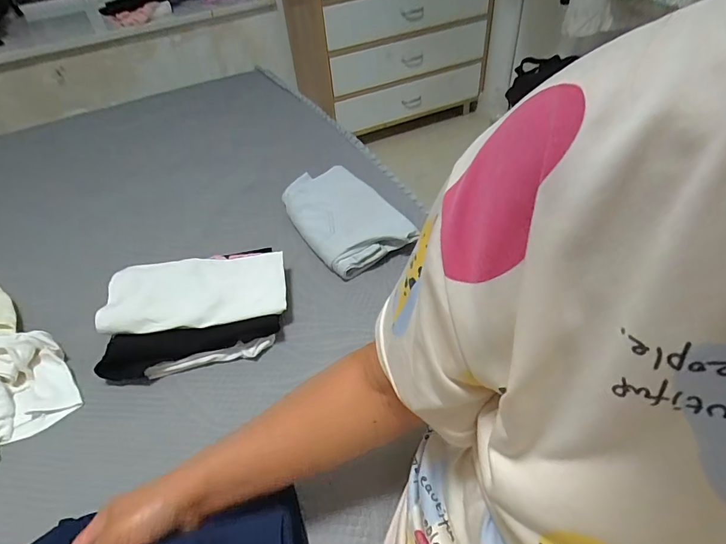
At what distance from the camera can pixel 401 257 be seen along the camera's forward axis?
76.3cm

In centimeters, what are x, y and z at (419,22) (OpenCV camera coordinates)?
(22.7, -101.7, 170.5)

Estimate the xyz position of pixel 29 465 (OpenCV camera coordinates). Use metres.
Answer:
(-0.440, 0.255, 0.540)

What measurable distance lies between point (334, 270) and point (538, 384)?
0.552 m

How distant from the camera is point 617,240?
0.564 ft

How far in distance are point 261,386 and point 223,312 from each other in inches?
5.11

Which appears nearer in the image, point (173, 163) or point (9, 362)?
point (9, 362)

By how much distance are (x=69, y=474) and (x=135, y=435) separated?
8.5cm

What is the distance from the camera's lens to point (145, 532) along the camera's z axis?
34.6 cm

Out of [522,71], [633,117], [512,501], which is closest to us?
[633,117]

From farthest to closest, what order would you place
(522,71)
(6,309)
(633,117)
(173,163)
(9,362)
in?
1. (522,71)
2. (173,163)
3. (6,309)
4. (9,362)
5. (633,117)

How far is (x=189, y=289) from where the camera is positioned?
2.124 ft

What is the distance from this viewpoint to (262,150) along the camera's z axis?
3.601 feet

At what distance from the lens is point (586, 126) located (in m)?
0.171

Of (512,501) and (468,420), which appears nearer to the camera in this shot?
(512,501)

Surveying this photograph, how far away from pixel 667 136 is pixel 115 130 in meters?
1.277

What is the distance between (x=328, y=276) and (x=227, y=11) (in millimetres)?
1320

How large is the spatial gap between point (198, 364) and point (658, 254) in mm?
603

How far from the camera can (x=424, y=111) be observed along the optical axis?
2054mm

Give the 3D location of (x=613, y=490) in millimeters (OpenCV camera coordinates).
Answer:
(126, 111, 215)

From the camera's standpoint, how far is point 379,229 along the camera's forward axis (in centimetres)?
74.1

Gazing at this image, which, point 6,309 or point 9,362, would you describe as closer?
point 9,362

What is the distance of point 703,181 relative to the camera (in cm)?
15.1
